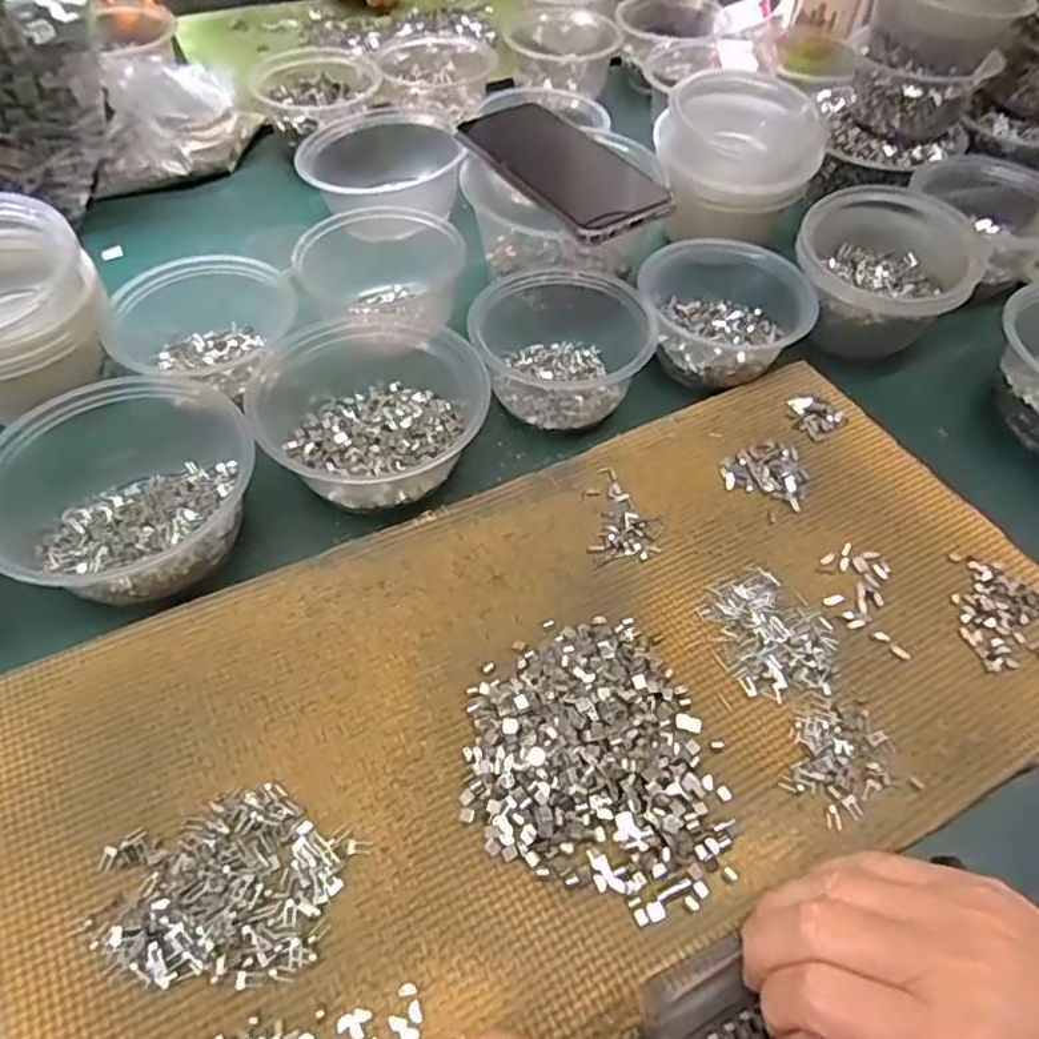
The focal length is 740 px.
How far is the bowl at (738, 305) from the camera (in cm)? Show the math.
Edges: (638, 291), (815, 291)
Actual size ≈ 12.1 cm
Size in pixels = 815 - 638 = 177 px
Distance from the camera = focal length * actual size / size in pixels = 740 * 12.1 / 177 = 50.6 cm
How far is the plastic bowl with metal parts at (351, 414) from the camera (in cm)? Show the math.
Edges: (242, 402), (491, 402)
Actual size ≈ 15.0 cm
Size in pixels = 491 - 242 = 249 px
Distance from the camera = focal length * actual size / size in pixels = 740 * 15.0 / 249 = 44.6 cm
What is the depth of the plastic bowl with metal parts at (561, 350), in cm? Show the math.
Edges: (467, 336), (658, 336)
Actual size ≈ 12.6 cm
Size in pixels = 658 - 467 = 191 px
Distance from the camera = focal length * actual size / size in pixels = 740 * 12.6 / 191 = 48.8 cm
